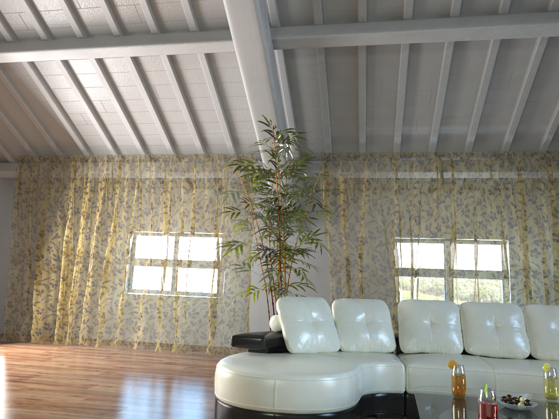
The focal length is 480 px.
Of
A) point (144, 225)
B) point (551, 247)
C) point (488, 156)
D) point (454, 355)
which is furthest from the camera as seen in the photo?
point (144, 225)

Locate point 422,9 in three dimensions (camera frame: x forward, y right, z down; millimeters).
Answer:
(4584, 1352, -1894)

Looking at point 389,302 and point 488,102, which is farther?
point 389,302

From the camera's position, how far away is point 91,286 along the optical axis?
49.3 feet

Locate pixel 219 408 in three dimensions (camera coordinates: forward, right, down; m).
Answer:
(2.85, -0.35, 1.17)

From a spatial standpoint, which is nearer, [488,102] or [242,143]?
[488,102]

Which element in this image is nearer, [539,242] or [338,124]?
[338,124]

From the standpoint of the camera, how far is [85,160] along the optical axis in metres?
15.8

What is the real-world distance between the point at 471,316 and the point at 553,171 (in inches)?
327

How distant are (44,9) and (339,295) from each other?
8925 millimetres

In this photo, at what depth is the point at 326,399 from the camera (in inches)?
106

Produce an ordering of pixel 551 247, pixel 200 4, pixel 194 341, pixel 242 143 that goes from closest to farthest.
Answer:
pixel 200 4 < pixel 242 143 < pixel 551 247 < pixel 194 341

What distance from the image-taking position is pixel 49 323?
50.2 feet

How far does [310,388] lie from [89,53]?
4221 mm

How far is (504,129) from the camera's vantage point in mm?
5674

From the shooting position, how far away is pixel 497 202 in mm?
10681

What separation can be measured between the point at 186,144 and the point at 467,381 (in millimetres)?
4608

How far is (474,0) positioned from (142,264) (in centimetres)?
1241

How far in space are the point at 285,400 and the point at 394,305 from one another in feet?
44.3

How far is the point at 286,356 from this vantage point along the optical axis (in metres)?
3.31

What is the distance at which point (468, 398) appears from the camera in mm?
2551

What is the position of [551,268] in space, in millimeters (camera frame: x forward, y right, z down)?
(10149, 5694, 1242)

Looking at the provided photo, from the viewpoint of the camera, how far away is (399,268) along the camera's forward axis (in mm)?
10941
